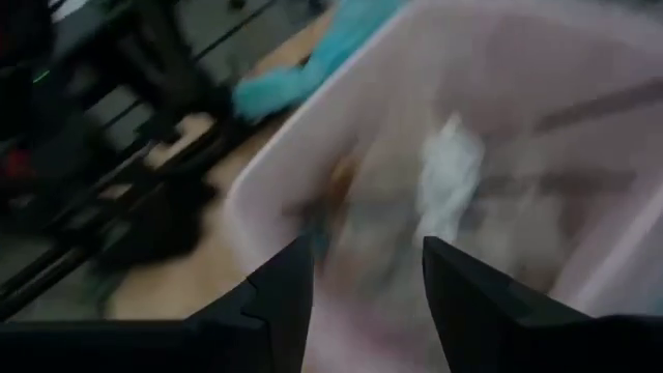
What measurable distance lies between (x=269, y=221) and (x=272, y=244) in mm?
19

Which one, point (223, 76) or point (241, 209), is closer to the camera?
point (241, 209)

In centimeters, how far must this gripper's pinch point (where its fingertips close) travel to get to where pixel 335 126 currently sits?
14.7

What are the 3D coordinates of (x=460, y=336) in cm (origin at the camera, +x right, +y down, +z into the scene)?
(2.9, 3.4, 7.8)

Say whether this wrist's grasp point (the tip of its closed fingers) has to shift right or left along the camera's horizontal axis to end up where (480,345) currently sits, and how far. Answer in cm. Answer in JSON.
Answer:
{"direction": "right", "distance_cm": 1.9}

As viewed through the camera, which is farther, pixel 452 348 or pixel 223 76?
pixel 223 76

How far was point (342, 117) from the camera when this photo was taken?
24.3 cm

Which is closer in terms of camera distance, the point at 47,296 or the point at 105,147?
the point at 105,147

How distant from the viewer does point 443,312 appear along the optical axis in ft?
0.283

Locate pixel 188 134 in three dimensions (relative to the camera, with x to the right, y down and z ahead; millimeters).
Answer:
(-304, -112, 696)

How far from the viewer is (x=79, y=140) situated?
326 millimetres

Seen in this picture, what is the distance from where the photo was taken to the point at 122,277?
610 mm

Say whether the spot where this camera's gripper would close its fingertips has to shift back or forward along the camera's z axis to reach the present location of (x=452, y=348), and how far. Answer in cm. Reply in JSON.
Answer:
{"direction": "back", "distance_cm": 2.7}

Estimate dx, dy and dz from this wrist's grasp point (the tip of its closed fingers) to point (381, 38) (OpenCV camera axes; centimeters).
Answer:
(2.2, -12.3, 12.6)

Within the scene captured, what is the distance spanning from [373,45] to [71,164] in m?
0.315

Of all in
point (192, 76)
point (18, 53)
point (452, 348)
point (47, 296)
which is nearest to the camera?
point (452, 348)

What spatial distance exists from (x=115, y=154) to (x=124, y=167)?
1.7 centimetres

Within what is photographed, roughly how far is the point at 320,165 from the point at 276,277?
179 millimetres

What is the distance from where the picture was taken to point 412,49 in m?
0.250

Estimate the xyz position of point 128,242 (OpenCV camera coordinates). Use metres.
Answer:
(-0.360, 0.096, 0.585)

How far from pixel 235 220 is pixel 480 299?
17.0 cm

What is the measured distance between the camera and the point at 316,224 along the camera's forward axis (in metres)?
0.259

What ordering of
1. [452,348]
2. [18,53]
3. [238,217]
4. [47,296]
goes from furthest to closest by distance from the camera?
[47,296], [18,53], [238,217], [452,348]

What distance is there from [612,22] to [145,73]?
1.050 m

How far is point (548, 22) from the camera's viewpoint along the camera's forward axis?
0.215 m

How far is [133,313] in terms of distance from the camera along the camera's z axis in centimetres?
56.5

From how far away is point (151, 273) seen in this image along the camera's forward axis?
1.939ft
